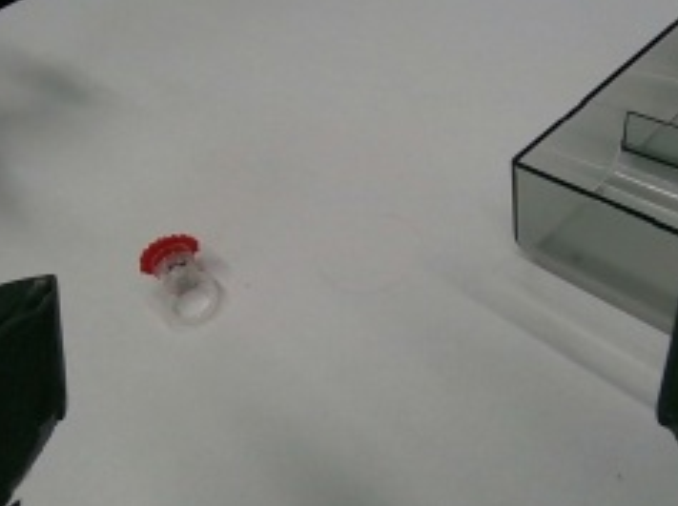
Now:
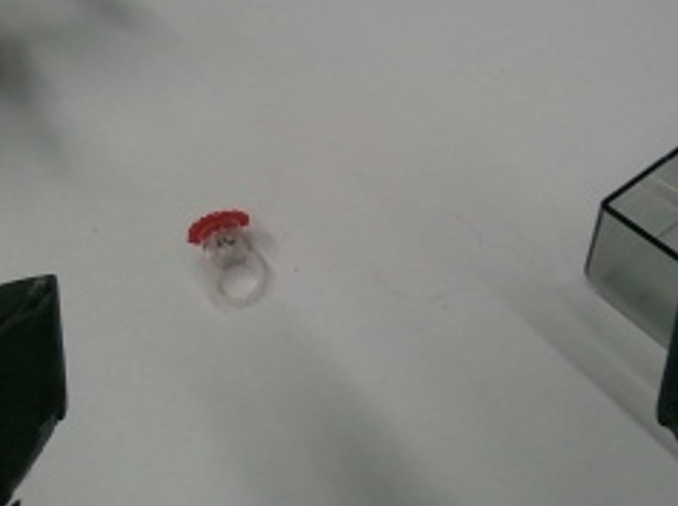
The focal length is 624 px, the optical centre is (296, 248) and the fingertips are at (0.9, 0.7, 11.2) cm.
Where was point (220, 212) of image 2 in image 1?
[169, 237]
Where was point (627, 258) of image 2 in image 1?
[553, 217]
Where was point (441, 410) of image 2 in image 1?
[397, 390]
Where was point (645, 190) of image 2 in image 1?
[555, 149]
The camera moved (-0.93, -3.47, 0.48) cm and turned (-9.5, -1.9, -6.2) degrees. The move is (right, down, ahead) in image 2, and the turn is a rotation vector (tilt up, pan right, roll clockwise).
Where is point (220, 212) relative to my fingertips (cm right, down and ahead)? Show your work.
Same point in image 1: (169, 237)
Lens distortion: small
Without the rotation = (169, 237) rotated by (9.5, 1.9, 6.2) degrees = (196, 120)
Disparity in y = 120 − 212 = -92 px
Pixels from centre = 120 − 248 = -128 px
Depth = (focal length × move down − pixels from centre × move ahead) ÷ disparity = (624 × (-3.47) − (-128) × 0.48) ÷ (-92) = (-2165.28 − (-61.44)) ÷ (-92) = -2103.84 ÷ (-92) = 22.9 cm
Right of the camera = (x − centre x) × depth ÷ focal length = (220 − 296) × 22.9 ÷ 624 = -2.8 cm
Down from the camera = (y − centre y) × depth ÷ focal length = (212 − 248) × 22.9 ÷ 624 = -1.3 cm
From the fingertips = (right, down, depth) − fingertips = (-2.8, -1.3, 22.9) − (0.9, 0.7, 11.2) = (-3.7, -2.0, 11.7) cm
Is that point where the fingertips would close? no
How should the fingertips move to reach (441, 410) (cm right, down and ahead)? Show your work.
Same point in image 1: (397, 390)
Lens distortion: small
Without the rotation = (397, 390) rotated by (9.5, 1.9, 6.2) degrees = (405, 296)
Disparity in y = 296 − 410 = -114 px
Pixels from centre = 296 − 248 = 48 px
Depth = (focal length × move down − pixels from centre × move ahead) ÷ disparity = (624 × (-3.47) − 48 × 0.48) ÷ (-114) = (-2165.28 − 23.04) ÷ (-114) = -2188.32 ÷ (-114) = 19.2 cm
Right of the camera = (x − centre x) × depth ÷ focal length = (441 − 296) × 19.2 ÷ 624 = 4.5 cm
Down from the camera = (y − centre y) × depth ÷ focal length = (410 − 248) × 19.2 ÷ 624 = 5.0 cm
From the fingertips = (right, down, depth) − fingertips = (4.5, 5.0, 19.2) − (0.9, 0.7, 11.2) = (3.6, 4.3, 8.0) cm
Is that point where the fingertips would close? no
